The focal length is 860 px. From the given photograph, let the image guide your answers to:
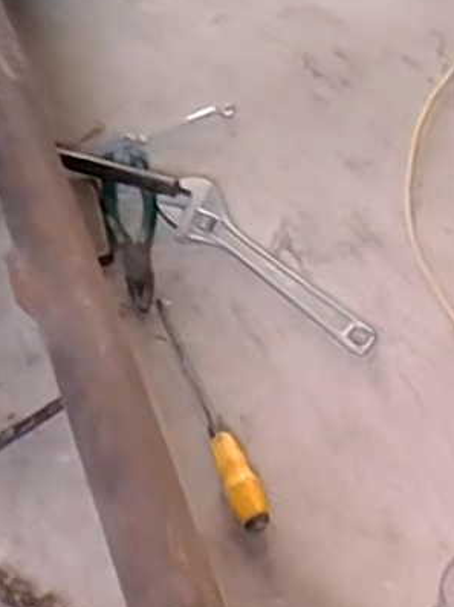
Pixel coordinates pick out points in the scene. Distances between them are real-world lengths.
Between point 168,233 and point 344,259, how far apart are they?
193 millimetres

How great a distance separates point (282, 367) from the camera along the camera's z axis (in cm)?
86.6

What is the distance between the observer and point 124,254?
939 millimetres

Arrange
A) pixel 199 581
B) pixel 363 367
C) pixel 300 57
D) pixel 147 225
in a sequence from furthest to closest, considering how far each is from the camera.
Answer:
pixel 300 57
pixel 147 225
pixel 363 367
pixel 199 581

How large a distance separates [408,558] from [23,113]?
1.752 feet

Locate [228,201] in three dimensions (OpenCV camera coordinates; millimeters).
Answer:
(2, -116, 971)

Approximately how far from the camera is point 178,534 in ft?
2.086

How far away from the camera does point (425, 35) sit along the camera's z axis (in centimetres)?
105.3

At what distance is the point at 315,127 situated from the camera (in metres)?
1.003

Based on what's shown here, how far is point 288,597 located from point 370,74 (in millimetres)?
616

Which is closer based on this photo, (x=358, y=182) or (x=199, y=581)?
(x=199, y=581)

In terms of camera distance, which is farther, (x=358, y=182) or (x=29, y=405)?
(x=358, y=182)

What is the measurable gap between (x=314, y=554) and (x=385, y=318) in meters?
0.247

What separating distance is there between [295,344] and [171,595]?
1.062ft

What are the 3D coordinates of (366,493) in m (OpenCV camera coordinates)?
(0.129, 0.174, 0.794)

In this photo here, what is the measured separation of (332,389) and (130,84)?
47.4cm

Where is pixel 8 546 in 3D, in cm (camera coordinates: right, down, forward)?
(-19.4, 21.7, 81.9)

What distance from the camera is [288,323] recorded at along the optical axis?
88.5 cm

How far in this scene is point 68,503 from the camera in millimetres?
827

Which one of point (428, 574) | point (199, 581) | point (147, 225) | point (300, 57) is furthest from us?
point (300, 57)

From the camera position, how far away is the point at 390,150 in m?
0.972

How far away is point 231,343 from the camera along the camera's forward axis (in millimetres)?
883
